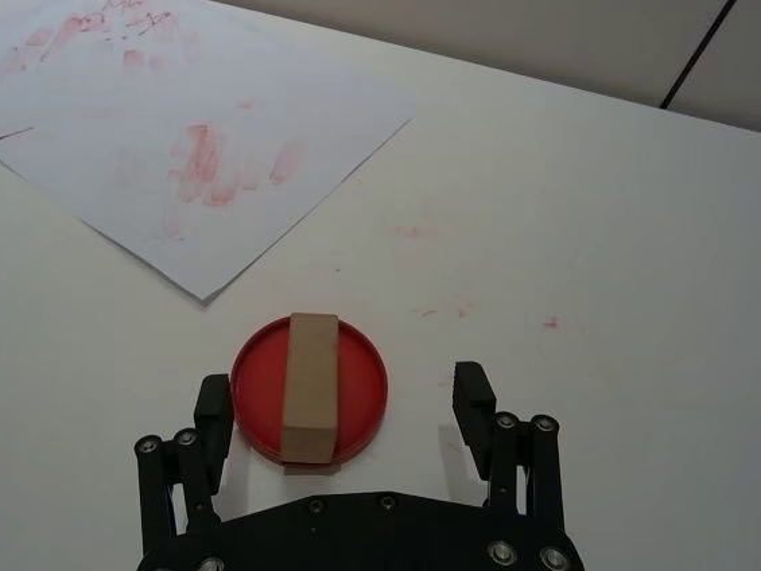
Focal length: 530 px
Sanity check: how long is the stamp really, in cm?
5.4
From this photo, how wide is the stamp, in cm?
1.8
